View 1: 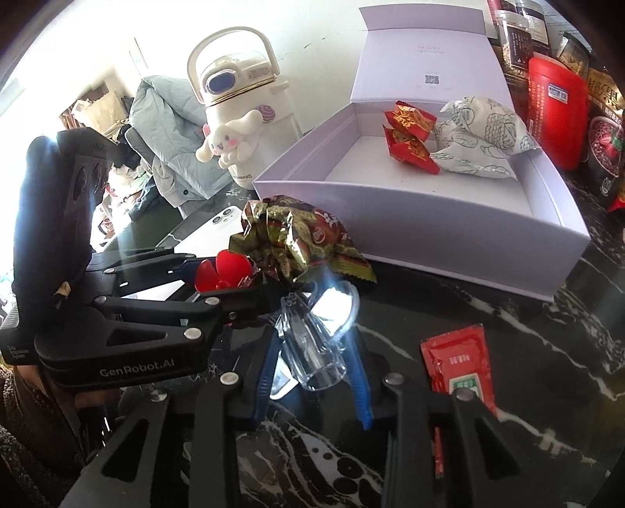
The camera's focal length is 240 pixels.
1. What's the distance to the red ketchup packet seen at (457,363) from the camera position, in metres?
Looks like 0.098 meters.
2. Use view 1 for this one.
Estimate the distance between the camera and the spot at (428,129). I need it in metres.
Approximately 0.196 meters.
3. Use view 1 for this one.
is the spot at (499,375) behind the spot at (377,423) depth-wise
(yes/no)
Yes
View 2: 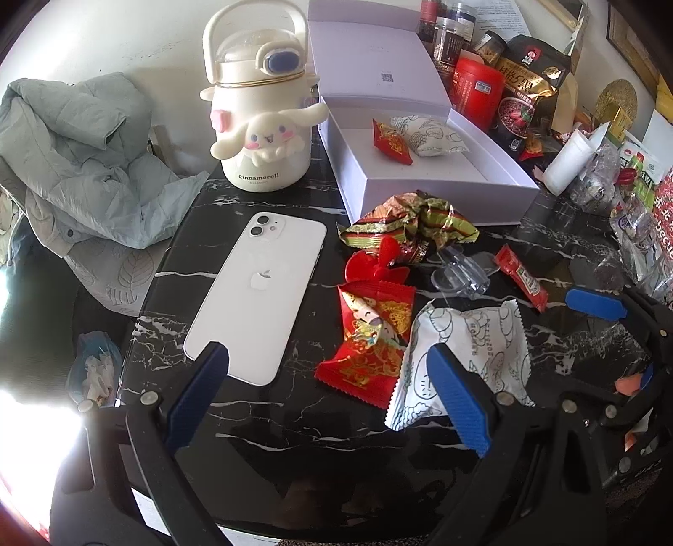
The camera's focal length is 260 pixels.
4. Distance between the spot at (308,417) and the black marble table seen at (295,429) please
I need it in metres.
They're about 0.012 meters apart.
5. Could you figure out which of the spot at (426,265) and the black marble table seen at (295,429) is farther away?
Probably the spot at (426,265).
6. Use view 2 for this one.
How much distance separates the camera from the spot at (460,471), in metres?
Estimated at 0.117 meters.
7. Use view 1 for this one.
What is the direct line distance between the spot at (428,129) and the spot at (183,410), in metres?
About 0.287 meters.
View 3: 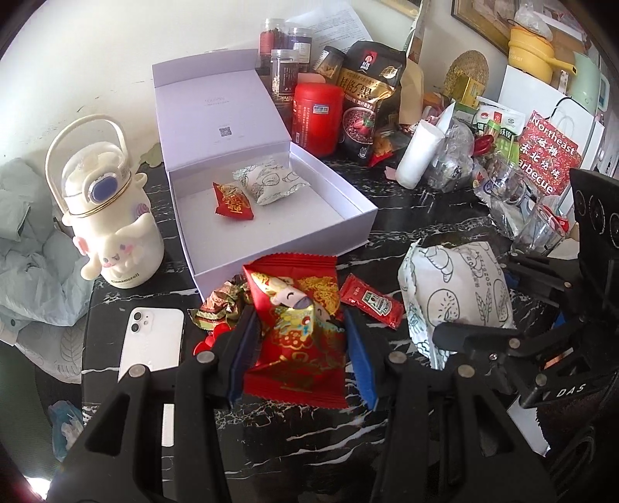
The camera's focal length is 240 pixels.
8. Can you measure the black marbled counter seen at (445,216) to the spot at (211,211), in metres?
approx 0.406 meters
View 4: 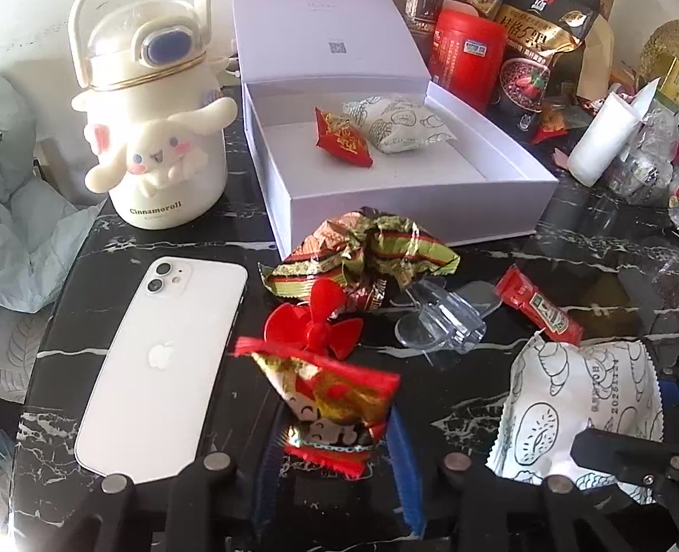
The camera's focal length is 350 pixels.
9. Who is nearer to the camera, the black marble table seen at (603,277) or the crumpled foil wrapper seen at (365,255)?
The crumpled foil wrapper is nearer.
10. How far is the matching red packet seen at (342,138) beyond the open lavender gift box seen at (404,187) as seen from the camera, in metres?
Roughly 0.094 meters.
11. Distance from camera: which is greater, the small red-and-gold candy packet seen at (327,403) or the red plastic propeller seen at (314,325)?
The red plastic propeller is deeper.
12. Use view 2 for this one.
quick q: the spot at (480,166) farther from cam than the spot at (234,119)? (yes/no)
Yes
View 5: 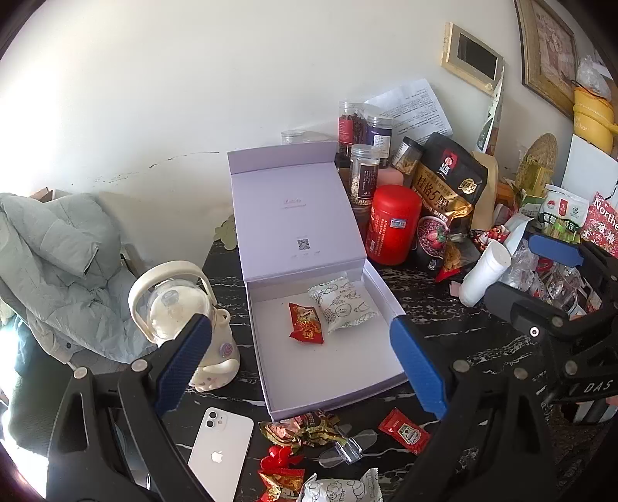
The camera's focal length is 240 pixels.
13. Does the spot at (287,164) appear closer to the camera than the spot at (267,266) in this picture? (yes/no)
No
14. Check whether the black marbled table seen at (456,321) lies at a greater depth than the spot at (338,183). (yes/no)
No
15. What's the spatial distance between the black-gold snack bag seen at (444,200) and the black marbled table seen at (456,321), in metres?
I get 0.234 meters.
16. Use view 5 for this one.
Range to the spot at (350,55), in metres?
Maybe 0.417 meters.
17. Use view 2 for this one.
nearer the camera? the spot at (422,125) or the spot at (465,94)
The spot at (422,125) is nearer.
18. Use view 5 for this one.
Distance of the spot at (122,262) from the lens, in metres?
It's about 0.738 meters away.
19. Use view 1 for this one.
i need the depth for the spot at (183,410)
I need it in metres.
Depth: 0.062 meters.
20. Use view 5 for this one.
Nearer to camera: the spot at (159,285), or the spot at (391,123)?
Pretty sure it's the spot at (159,285).
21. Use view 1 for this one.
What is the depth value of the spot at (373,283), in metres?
About 0.153 meters.
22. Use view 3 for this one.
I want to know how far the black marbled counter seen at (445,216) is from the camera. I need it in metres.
The black marbled counter seen at (445,216) sits about 0.383 meters away.
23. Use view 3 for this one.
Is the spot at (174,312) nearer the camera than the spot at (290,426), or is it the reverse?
Looks like the spot at (290,426).
